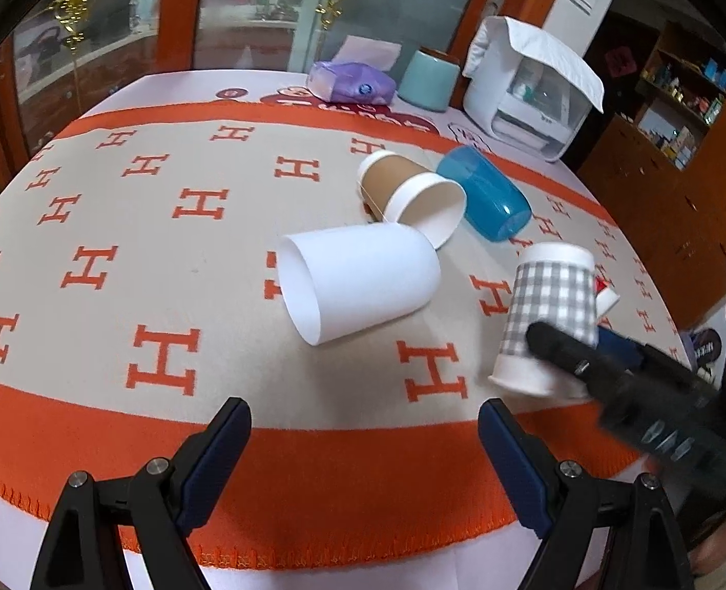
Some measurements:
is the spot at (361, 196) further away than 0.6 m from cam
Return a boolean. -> False
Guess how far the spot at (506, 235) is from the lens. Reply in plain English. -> Looking through the camera, the spot at (506, 235) is about 0.314 m away.
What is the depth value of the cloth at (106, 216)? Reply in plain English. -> The distance from the camera to the cloth at (106, 216) is 0.209 m.
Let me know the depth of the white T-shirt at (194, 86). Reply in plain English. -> I can't spot any white T-shirt.
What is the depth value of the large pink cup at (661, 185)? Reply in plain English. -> This image doesn't seem to have a large pink cup in it.
